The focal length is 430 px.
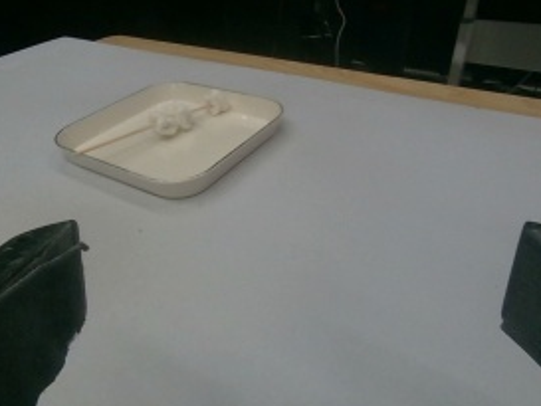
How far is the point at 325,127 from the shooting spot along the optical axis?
14.81 inches

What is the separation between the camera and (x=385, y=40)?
1.770 m

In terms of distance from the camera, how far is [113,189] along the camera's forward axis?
1.013 feet

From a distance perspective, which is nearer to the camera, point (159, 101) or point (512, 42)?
point (159, 101)

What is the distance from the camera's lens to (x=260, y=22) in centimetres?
161.6

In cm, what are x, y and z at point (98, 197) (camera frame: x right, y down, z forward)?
(-12.3, -0.4, 30.0)

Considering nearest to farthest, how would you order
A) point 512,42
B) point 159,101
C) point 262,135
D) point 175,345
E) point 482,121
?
point 175,345
point 262,135
point 482,121
point 159,101
point 512,42

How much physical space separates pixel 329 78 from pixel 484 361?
1.323 feet

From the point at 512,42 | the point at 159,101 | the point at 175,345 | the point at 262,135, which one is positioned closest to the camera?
the point at 175,345

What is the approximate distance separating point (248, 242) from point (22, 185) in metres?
0.187

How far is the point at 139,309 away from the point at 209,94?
0.253 meters

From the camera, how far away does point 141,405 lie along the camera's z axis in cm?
17.5

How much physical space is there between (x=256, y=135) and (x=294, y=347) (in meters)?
0.181

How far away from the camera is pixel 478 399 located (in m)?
0.176

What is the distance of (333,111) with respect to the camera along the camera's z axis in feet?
1.322

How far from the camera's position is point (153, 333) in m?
0.205

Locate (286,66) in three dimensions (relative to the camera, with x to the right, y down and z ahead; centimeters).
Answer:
(2.0, -17.9, 57.0)

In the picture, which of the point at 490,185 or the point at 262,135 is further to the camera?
the point at 262,135

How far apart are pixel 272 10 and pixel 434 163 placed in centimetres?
142.5

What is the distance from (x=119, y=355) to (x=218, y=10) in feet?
5.459

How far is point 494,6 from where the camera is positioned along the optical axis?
154.8 cm

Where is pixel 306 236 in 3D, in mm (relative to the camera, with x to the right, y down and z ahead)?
(21, 20, 260)

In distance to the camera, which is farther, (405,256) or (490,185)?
(490,185)
